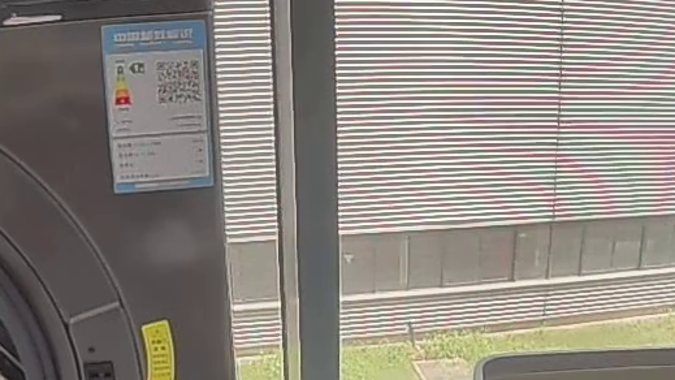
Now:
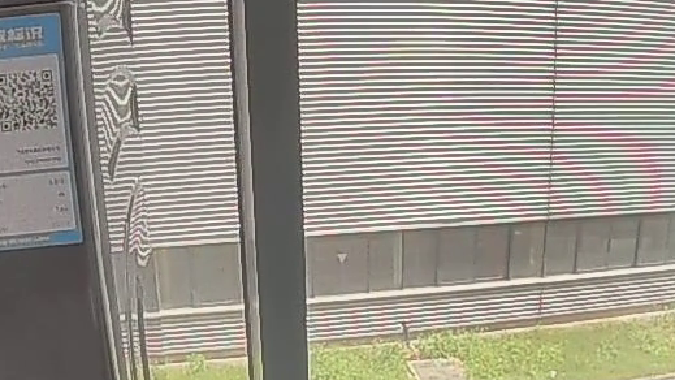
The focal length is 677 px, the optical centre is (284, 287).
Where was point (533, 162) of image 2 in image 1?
[539, 166]
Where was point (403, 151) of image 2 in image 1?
[422, 144]
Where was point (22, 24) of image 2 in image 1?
[178, 26]
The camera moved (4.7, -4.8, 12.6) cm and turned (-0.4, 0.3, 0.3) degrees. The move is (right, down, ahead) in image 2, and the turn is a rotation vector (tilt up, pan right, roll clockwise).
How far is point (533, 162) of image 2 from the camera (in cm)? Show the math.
Same point in image 1: (539, 166)
Lens distortion: too large to triangulate
Depth ~ 104.8 cm
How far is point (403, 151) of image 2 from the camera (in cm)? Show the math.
Same point in image 1: (422, 144)
Lens distortion: small
Corrected for the turn = (422, 144) rotated by (0.4, -0.3, -0.3) degrees = (418, 138)
Parallax in x = 418 - 403 = 15 px
Pixels from centre = 418 - 284 = 134 px
Depth = (focal length * move right - pixels from centre * move ahead) / parallax = (677 * 4.7 - 134 * 12.6) / 15 = (3181.9 - 1688.4) / 15 = 1493.5 / 15 = 99.6 cm
